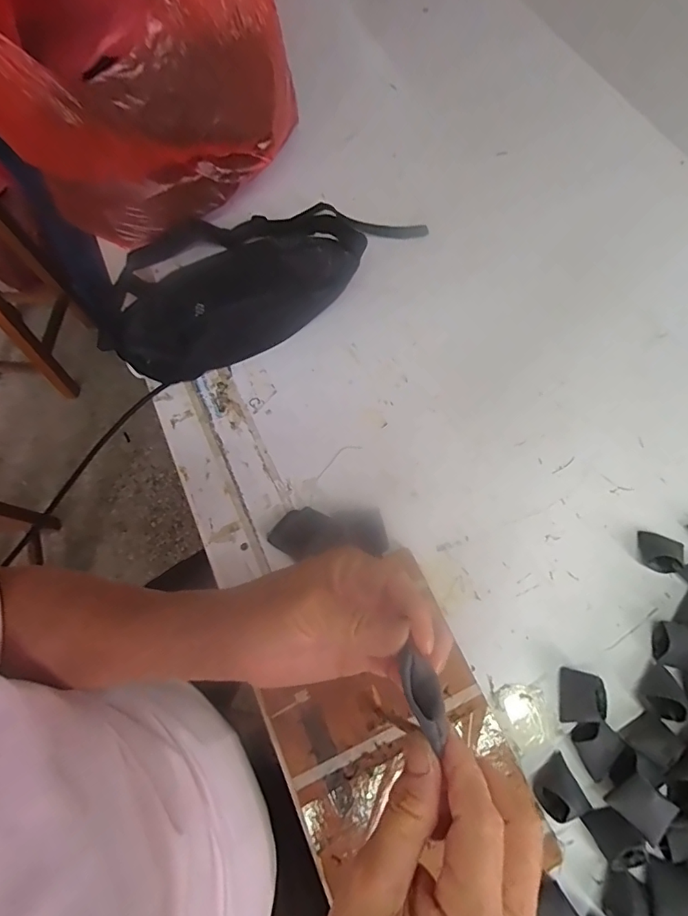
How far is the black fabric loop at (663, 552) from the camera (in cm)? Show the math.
Opposite edges: (637, 545), (685, 563)
Actual span ~ 5.1 cm
Span in the image = sqrt((685 - 637)**2 + (563 - 545)**2) = 51 px
Focal length ~ 480 px
Depth = focal length * actual span / span in the image = 480 * 5.1 / 51 = 48.0 cm
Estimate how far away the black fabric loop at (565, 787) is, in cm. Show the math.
Opposite edges: (550, 756), (584, 815)
Actual span ~ 5.6 cm
Span in the image = sqrt((584 - 550)**2 + (815 - 756)**2) = 68 px
Depth = focal length * actual span / span in the image = 480 * 5.6 / 68 = 39.5 cm
